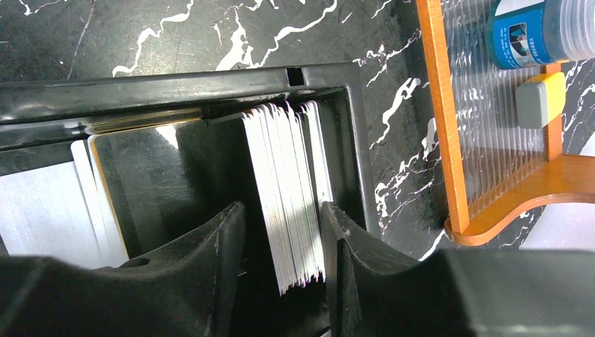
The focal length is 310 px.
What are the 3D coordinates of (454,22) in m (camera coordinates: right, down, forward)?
(0.133, -0.128, 0.257)

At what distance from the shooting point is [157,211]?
156 mm

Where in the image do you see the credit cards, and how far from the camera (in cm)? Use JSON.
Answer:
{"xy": [281, 161], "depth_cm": 13.0}

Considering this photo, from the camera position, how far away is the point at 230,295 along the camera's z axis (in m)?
0.106

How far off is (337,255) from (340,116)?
0.218 feet

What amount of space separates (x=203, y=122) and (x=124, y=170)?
0.044m

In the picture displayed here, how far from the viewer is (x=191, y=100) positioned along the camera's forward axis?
0.314 ft

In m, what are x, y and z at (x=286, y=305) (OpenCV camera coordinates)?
(-0.006, 0.067, 0.153)

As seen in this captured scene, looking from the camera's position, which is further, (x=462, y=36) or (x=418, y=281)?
(x=462, y=36)

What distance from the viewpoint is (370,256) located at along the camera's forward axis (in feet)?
0.254

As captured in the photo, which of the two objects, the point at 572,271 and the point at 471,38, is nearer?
the point at 572,271

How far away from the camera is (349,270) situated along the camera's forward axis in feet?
0.233

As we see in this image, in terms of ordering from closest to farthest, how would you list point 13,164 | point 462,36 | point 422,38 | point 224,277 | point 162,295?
point 162,295
point 224,277
point 13,164
point 422,38
point 462,36

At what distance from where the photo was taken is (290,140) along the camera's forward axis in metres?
0.131

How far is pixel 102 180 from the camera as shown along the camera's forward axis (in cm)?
14.1

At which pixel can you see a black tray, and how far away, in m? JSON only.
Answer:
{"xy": [210, 84], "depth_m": 0.098}

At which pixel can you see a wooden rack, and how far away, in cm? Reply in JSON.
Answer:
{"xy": [438, 105], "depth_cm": 24.2}

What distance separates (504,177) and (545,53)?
0.136 meters

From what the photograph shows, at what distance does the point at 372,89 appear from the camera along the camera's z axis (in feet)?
0.764

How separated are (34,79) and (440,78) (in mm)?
252
